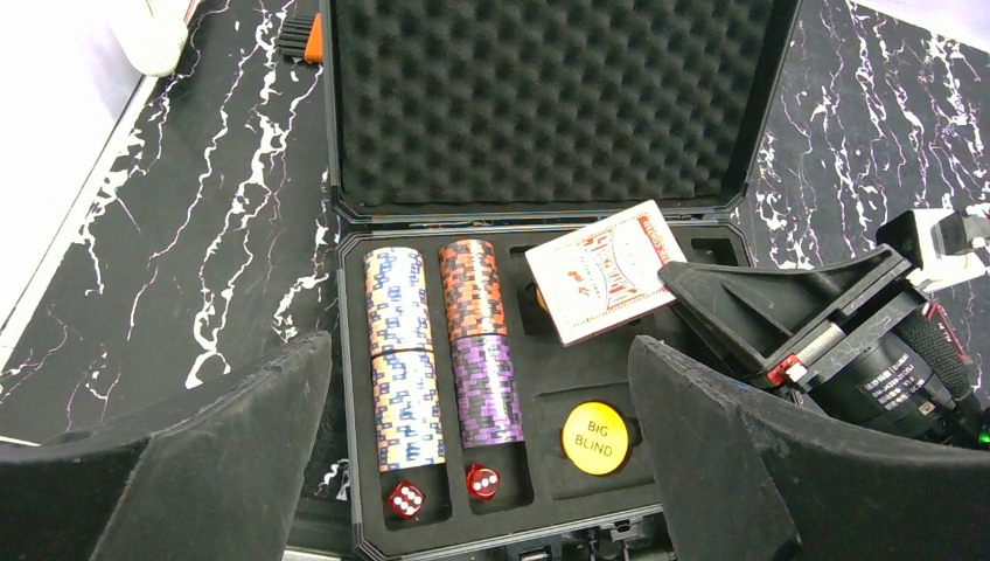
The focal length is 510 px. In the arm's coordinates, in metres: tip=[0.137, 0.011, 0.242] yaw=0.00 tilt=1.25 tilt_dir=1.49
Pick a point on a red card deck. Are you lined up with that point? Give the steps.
Red card deck: pixel (600, 271)
Spot straight below the gripper: (415, 410)
Offset right in the image ≈ 0.109 m
Offset up in the image ≈ 0.086 m
Image right, in the arm's axes = (cos(yaw), sin(yaw)) = (cos(0.00), sin(0.00)) = (1.000, 0.000)
Image up, in the arm's axes = (-sin(yaw), cos(yaw)) = (0.000, 1.000)
Move = offset right * image right + offset up * image up = 0.109 * (1.000, 0.000) + 0.086 * (0.000, 1.000) = (0.109, 0.086) m
Goal = tip + move = (0.137, 0.011) + (0.109, 0.086) = (0.246, 0.097) m
Length of the move = sqrt(0.109^2 + 0.086^2) = 0.139 m
Lined up (within 0.02 m)? 0.139 >= 0.02, so no
